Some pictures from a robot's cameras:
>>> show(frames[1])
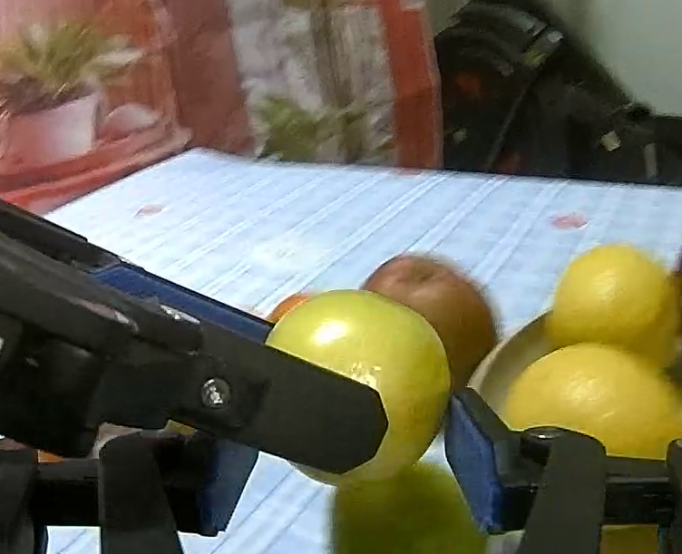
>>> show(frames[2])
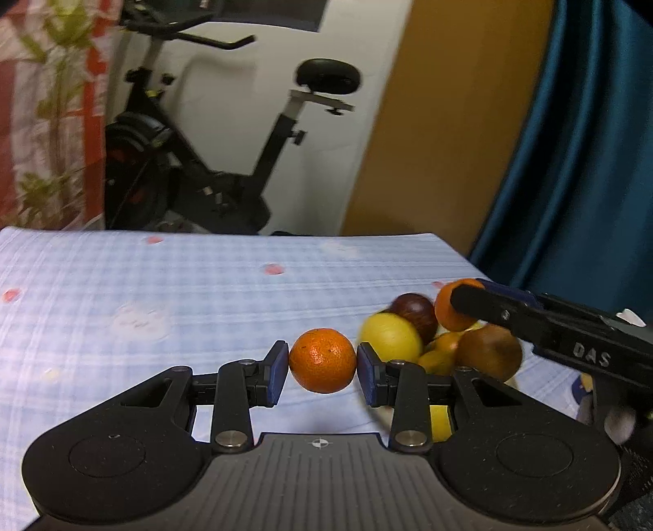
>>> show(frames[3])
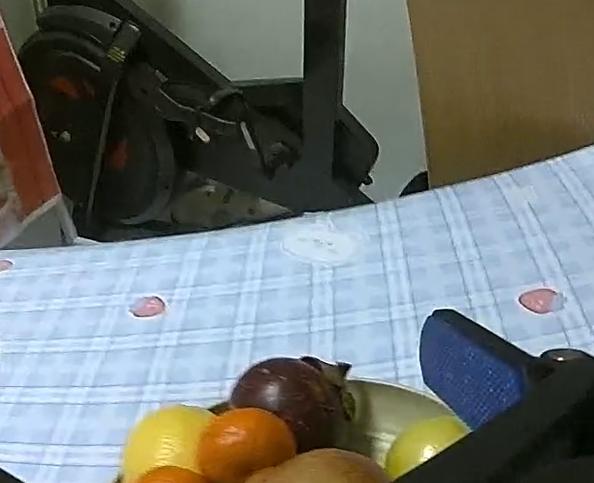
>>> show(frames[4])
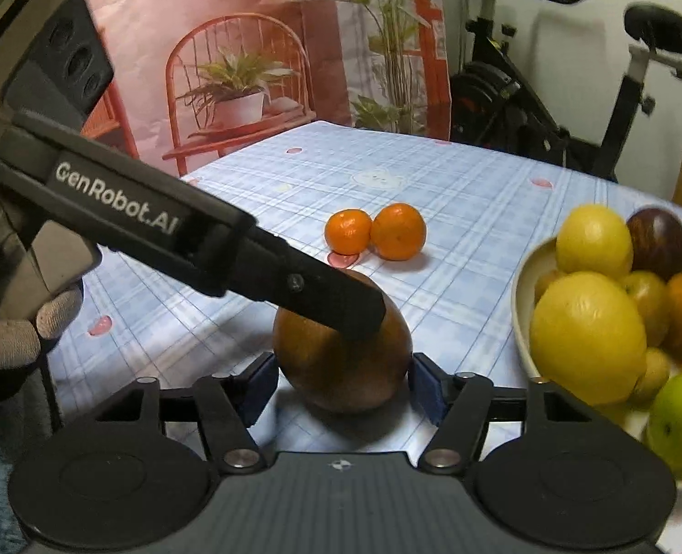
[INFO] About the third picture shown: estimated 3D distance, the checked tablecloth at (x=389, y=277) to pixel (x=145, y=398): 17.6cm
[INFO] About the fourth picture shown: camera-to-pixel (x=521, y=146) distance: 97.3cm
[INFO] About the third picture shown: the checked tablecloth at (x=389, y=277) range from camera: 44.3cm
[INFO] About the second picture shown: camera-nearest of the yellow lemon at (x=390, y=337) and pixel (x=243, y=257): the yellow lemon at (x=390, y=337)
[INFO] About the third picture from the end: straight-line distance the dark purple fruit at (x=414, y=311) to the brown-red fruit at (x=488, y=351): 8.9cm
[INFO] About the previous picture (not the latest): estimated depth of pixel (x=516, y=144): 58.7cm
